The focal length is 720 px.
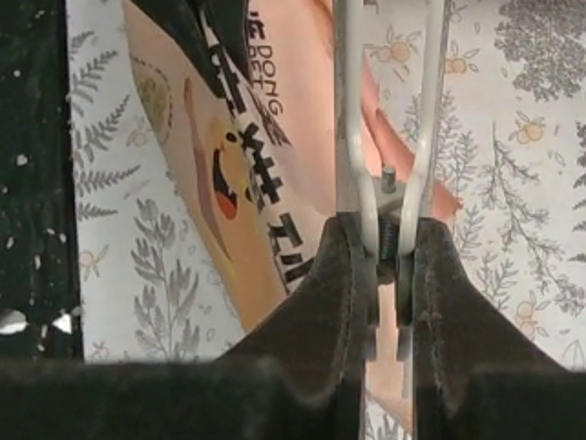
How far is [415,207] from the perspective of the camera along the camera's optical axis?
0.13 m

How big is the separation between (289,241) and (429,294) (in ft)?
0.43

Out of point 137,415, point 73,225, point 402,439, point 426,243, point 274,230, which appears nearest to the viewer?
point 137,415

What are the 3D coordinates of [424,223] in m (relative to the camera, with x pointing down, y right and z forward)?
(0.001, 0.026, 0.139)

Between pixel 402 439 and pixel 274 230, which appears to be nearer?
pixel 274 230

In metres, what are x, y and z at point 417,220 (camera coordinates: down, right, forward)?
(0.000, 0.024, 0.137)

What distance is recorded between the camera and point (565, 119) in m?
0.41

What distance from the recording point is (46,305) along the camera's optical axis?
0.43m

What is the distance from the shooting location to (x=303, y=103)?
0.27 m

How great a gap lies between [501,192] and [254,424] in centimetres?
39.3

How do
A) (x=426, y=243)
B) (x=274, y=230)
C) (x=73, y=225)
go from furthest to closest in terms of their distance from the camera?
(x=73, y=225) > (x=274, y=230) > (x=426, y=243)

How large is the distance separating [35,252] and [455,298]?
36.9 centimetres

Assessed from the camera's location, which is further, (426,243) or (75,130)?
(75,130)

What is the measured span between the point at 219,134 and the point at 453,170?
16.3cm

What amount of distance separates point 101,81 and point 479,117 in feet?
0.74

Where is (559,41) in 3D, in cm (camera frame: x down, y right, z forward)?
(-11.1, 16.5, 42.0)

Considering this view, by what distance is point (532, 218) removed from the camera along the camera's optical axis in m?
0.41

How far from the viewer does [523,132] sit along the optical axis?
41.4 centimetres

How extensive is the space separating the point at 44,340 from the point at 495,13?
0.32 meters

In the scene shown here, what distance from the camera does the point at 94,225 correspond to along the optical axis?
1.397 ft

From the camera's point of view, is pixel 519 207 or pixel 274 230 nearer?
pixel 274 230

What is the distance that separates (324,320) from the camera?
0.09 metres

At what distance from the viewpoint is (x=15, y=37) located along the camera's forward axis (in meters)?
0.45
